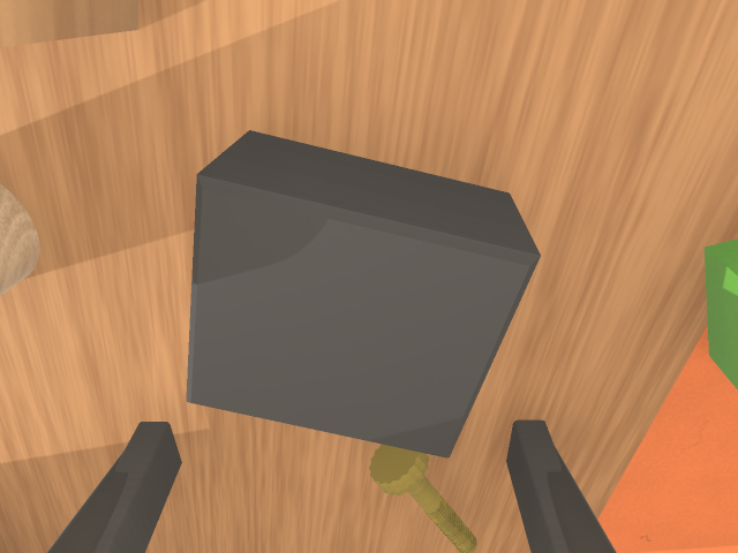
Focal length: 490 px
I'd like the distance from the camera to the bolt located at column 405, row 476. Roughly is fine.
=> 5 inches.
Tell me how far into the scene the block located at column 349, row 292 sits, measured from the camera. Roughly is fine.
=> 3 inches.
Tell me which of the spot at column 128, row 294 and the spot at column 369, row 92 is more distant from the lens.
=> The spot at column 128, row 294.
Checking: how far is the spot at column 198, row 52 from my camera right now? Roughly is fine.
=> 3 inches.
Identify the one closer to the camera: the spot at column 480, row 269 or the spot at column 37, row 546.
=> The spot at column 480, row 269.
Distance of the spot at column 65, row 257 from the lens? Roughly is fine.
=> 4 inches.
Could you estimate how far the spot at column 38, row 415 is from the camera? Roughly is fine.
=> 5 inches.
